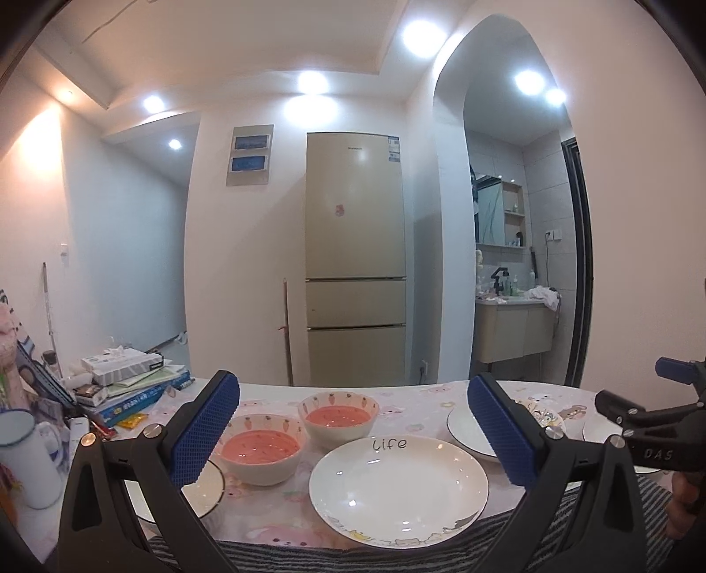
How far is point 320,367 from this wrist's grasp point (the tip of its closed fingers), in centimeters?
130.0

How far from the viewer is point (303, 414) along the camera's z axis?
15.05 inches

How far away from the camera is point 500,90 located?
133.9 centimetres

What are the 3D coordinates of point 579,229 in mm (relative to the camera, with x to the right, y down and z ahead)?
(1794, -507, 1523)

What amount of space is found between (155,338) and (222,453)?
350.8 cm

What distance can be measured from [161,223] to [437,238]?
3.401m

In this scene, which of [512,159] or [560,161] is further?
[512,159]

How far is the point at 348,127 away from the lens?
179.6cm

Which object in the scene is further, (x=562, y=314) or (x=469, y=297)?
(x=562, y=314)

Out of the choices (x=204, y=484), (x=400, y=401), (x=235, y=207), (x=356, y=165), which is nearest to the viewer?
(x=204, y=484)

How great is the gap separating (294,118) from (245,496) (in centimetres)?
219.9

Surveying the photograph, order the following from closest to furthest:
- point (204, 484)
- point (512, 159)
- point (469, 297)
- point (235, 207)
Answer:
point (204, 484)
point (469, 297)
point (235, 207)
point (512, 159)

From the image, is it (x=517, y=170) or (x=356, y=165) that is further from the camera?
(x=517, y=170)

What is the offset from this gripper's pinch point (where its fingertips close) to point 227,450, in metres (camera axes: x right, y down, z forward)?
(-0.161, 0.168, 0.153)

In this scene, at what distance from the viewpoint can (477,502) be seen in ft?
0.640

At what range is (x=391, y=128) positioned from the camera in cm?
184.2

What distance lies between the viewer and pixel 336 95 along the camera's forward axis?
175.4 centimetres

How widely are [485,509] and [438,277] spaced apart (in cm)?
145.8

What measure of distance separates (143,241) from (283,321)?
2.440 metres

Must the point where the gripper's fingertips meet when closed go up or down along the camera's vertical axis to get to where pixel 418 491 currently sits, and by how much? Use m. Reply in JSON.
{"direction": "down", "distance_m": 0.194}

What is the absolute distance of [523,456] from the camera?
2.27 inches

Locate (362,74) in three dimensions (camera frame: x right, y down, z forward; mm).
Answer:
(85, -1613, 1502)

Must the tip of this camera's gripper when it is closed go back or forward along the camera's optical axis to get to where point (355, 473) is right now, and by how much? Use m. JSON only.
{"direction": "forward", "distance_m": 0.155}

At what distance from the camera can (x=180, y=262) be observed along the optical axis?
3.499 m

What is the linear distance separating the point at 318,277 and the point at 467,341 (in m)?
0.991

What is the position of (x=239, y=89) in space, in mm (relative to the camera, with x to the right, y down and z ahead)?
(-882, -1623, 1552)

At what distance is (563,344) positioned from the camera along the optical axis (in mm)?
1698
